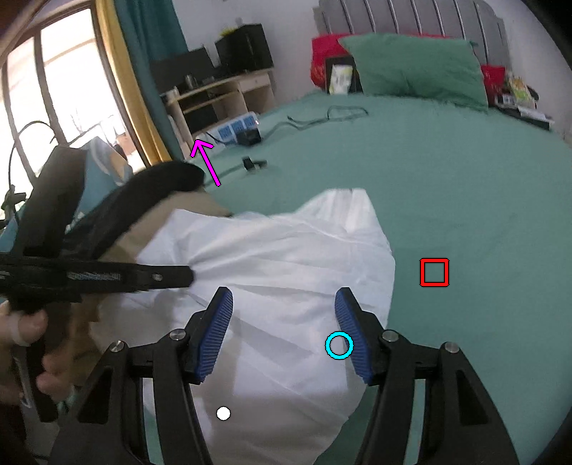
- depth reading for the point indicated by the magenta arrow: 51 cm
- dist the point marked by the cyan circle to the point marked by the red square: 12 cm
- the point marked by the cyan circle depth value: 10 cm
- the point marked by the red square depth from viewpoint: 16 cm
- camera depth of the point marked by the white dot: 8 cm
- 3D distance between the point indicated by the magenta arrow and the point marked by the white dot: 58 cm
